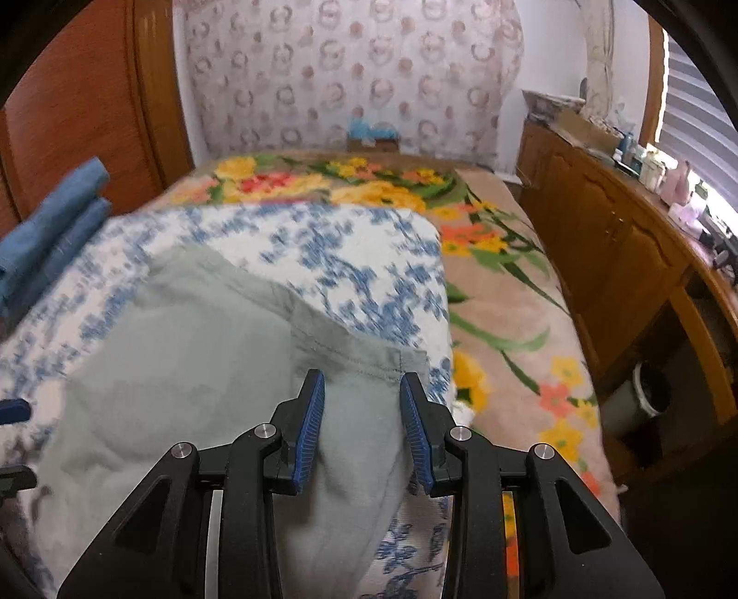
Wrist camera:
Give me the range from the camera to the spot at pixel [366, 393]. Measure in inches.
About 5.1 inches.
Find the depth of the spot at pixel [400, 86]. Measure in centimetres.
About 140.6 centimetres.
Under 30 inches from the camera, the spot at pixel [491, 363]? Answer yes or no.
Yes.
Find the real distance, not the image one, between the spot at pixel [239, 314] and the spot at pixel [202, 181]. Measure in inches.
About 47.4 inches.
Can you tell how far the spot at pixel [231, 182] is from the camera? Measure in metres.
About 1.026 metres.
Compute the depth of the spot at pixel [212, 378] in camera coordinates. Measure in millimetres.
About 137 millimetres.
